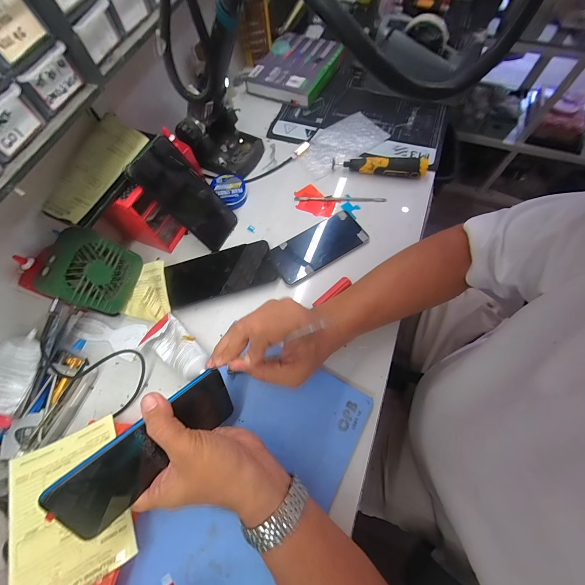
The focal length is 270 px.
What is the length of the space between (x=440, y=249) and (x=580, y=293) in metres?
0.135

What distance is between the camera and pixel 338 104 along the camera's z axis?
0.536m

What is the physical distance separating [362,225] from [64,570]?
0.545 metres

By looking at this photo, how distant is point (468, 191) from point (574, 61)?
1.983ft

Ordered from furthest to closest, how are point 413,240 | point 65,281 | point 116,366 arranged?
point 413,240, point 116,366, point 65,281

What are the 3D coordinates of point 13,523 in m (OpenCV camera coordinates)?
(-0.286, 0.237, 0.274)

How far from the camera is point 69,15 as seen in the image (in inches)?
8.80

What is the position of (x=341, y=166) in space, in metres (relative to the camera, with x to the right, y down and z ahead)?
(0.091, -0.236, 0.497)

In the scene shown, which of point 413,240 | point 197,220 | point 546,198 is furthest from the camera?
point 197,220

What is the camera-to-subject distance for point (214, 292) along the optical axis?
399mm

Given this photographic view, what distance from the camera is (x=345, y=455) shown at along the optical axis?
0.321m

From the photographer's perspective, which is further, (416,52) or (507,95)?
(507,95)

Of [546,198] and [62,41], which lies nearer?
[62,41]

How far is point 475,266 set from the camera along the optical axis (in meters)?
0.324

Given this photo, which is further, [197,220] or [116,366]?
[197,220]

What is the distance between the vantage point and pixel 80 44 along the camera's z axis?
0.758ft

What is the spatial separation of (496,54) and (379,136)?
0.820ft

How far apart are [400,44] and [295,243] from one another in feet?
1.532

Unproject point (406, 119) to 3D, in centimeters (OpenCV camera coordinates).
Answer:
(22.8, -34.8, 53.4)

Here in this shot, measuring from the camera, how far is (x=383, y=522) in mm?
480

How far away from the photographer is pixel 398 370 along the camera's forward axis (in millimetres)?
546

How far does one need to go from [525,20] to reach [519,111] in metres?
1.376

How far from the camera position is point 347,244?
43.0 cm
